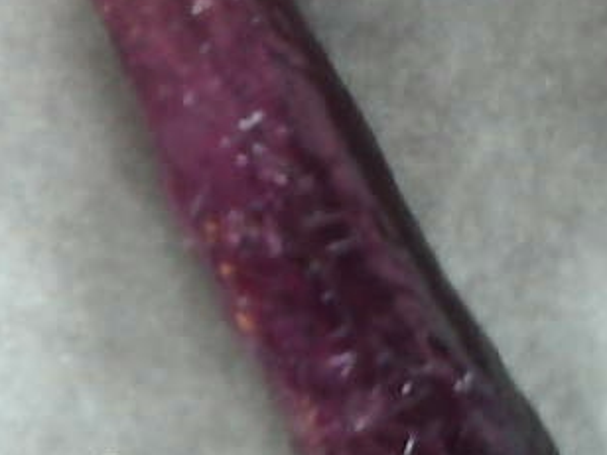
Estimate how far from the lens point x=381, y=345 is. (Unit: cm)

Roughly 14.2 cm.

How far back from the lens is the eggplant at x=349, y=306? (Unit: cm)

14.2 cm, roughly.

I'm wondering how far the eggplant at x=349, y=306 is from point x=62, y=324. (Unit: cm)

6.6 cm

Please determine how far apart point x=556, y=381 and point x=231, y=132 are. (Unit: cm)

~8.3 cm

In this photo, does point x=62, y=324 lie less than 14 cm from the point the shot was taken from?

No

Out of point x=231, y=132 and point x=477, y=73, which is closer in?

Point x=231, y=132.

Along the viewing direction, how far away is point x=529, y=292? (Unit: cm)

Maybe 17.3 cm.

